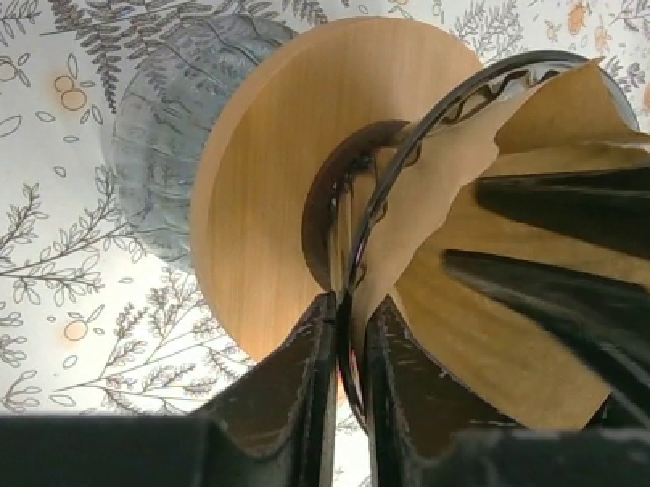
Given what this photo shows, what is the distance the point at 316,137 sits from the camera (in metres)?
0.177

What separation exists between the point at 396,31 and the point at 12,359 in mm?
192

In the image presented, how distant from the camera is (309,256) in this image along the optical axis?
0.614 feet

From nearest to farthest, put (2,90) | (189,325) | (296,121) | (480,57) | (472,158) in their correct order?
(472,158) → (296,121) → (2,90) → (189,325) → (480,57)

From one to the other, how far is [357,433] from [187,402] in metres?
0.128

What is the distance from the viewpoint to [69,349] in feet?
0.871

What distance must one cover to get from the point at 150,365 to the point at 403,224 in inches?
7.81

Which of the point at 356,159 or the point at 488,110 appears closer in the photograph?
the point at 488,110

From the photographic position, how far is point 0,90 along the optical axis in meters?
0.223

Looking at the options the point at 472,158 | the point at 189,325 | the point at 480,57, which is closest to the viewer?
the point at 472,158

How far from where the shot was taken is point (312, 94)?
0.172 metres

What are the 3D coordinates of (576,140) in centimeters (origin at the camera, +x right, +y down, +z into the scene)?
(6.0, -2.5, 14.6)

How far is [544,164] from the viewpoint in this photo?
0.154m

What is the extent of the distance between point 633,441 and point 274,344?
0.164m

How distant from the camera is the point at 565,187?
0.475 feet

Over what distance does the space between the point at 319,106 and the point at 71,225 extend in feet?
0.419

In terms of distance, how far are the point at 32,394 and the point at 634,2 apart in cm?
46.8

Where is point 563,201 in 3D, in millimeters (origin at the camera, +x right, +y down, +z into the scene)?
(57, -10, 148)

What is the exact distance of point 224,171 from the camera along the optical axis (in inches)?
6.57

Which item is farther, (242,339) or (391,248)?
(242,339)

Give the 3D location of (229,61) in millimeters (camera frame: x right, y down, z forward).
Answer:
(-41, -78, 271)

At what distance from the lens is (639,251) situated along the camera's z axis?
6.24 inches

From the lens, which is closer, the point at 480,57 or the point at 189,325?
the point at 189,325
